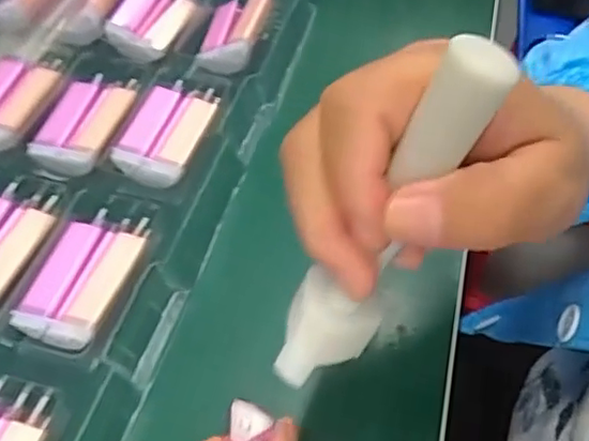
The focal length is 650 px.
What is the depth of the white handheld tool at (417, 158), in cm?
19.1
